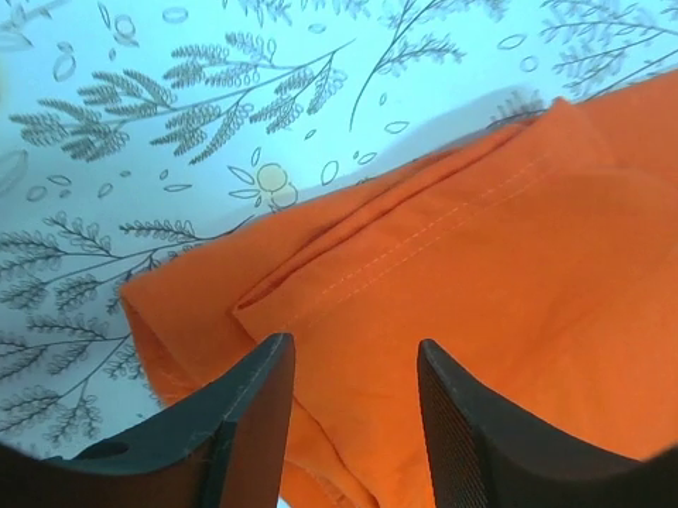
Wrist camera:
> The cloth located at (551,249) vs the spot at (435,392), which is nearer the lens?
spot at (435,392)
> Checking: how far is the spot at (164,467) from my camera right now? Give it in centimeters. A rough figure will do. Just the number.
6
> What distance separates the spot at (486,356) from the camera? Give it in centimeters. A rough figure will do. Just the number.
22
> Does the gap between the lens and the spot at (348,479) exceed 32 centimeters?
No.
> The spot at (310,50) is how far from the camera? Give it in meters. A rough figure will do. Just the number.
0.20
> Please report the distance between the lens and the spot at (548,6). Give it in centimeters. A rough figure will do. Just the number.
21
